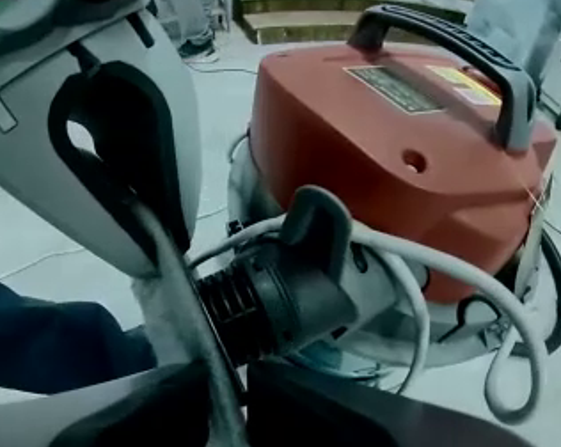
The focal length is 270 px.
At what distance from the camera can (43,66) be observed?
5.9cm

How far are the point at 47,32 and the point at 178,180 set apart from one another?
0.078 meters

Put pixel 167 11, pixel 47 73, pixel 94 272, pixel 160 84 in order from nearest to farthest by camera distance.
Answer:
pixel 47 73, pixel 160 84, pixel 94 272, pixel 167 11

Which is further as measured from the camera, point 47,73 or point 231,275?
point 231,275

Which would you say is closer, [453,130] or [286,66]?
[453,130]

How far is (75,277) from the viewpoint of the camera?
538 mm

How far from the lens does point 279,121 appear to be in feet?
0.490

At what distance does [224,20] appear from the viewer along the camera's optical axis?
1.445 m

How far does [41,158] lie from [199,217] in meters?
0.587

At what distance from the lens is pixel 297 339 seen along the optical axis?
119 mm

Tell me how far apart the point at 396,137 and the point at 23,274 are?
2.847ft

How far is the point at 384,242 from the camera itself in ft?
0.386

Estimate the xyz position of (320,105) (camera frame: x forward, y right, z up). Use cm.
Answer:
(13.4, 2.2, 6.1)

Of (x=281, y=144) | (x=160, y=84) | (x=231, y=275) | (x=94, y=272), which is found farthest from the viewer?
(x=94, y=272)

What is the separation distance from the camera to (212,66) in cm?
114.7

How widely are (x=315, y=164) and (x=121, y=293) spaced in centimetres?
58.8

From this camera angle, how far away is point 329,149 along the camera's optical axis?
0.128 metres

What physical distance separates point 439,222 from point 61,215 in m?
0.154

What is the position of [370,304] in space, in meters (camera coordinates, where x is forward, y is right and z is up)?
(0.136, 0.047, -0.041)

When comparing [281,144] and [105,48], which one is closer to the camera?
[105,48]

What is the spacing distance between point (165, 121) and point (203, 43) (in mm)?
1364

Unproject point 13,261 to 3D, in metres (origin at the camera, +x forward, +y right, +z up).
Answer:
(0.531, -0.761, -0.108)

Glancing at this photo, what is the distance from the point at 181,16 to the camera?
101.2 centimetres
